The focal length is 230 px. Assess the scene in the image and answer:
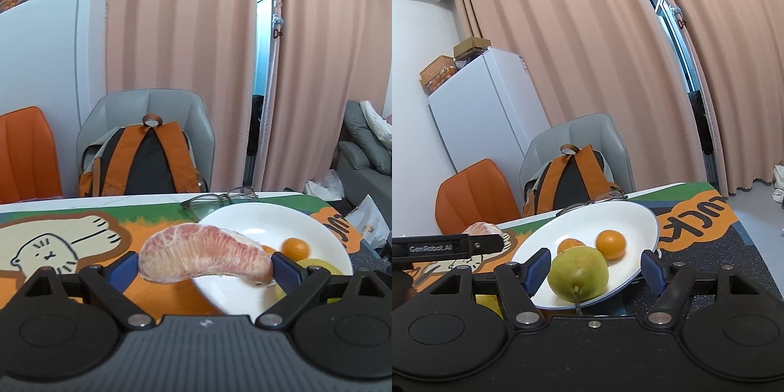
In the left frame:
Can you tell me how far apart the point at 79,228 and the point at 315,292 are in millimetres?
346

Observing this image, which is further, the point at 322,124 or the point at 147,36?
the point at 322,124

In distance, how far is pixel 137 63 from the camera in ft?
3.75

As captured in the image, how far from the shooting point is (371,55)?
123.5cm

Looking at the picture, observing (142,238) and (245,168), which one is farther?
(245,168)

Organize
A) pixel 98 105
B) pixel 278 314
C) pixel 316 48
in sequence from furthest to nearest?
pixel 316 48 > pixel 98 105 > pixel 278 314

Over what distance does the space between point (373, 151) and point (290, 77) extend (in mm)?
941

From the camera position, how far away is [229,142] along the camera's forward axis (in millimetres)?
1505

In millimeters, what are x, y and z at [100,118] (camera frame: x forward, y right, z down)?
(689, -330, -267)

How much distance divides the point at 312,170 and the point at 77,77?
184.2 centimetres

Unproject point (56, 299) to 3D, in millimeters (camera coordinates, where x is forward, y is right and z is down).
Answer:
(61, -49, 36)

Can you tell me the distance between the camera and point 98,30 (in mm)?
813

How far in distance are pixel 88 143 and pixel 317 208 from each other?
685 mm

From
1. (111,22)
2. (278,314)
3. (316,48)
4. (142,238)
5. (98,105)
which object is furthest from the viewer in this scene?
(316,48)

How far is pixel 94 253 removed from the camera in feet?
0.93

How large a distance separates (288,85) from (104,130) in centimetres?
124.7

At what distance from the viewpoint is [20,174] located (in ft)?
2.43

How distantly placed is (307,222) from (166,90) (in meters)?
0.66

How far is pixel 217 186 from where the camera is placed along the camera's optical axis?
1664 mm

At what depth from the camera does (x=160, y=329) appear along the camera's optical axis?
0.180ft

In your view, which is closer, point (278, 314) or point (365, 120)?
point (278, 314)

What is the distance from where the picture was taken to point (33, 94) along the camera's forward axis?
0.72 metres

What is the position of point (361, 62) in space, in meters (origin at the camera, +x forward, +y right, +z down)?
(1.277, 1.407, -1.180)
